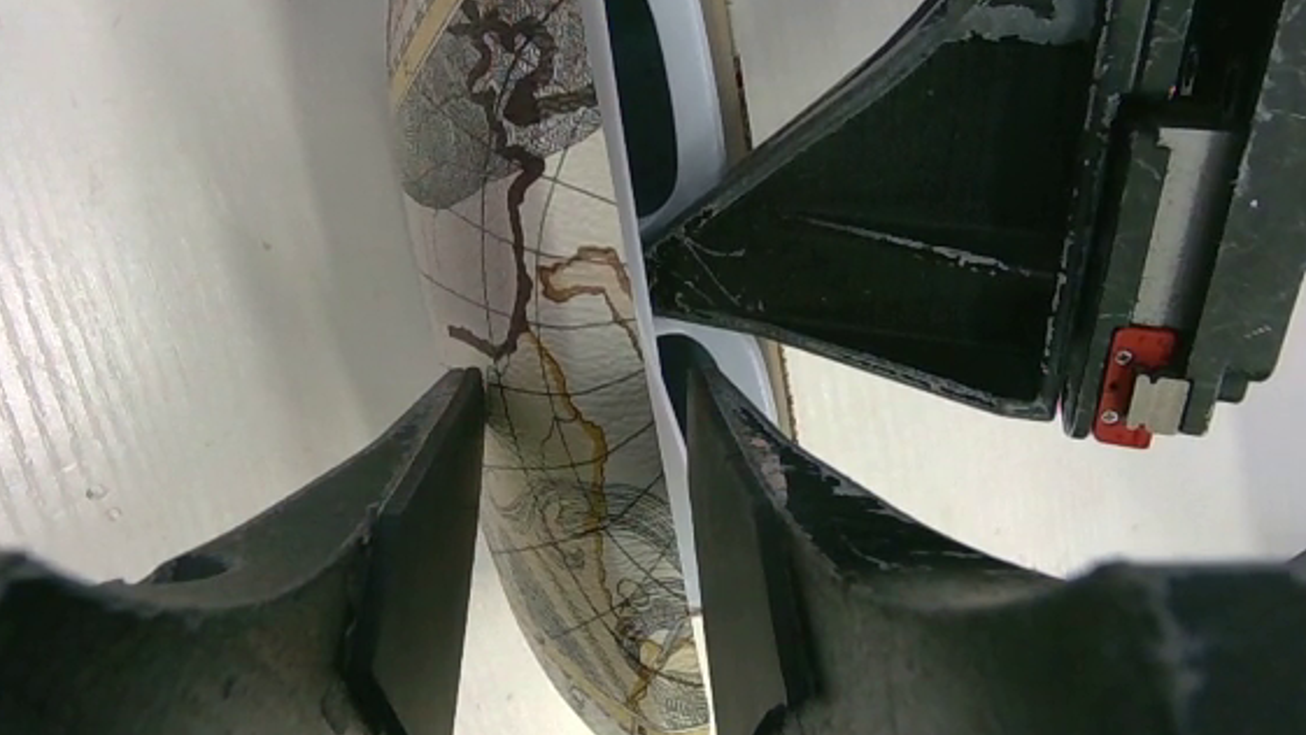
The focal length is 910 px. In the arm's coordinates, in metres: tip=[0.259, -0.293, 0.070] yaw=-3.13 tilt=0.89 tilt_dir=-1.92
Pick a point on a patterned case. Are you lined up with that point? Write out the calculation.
Patterned case: at (513, 215)
Spot straight below the gripper: (581, 387)
Error right in the image ≈ -0.016 m
Error up in the image ≈ 0.028 m
Image right, in the arm's axes = (cos(yaw), sin(yaw)) = (cos(-3.13), sin(-3.13)) = (-1.000, -0.012)
Image up, in the arm's axes = (-sin(yaw), cos(yaw)) = (0.012, -1.000)
Move = error right × image right + error up × image up = -0.016 × (-1.000, -0.012) + 0.028 × (0.012, -1.000) = (0.016, -0.028) m
Goal = tip + move = (0.259, -0.293) + (0.016, -0.028) = (0.275, -0.321) m
Distance to move = √(0.016² + (-0.028)²) = 0.032 m
Lined up (within 0.02 m)? 0.032 ≥ 0.02, so no
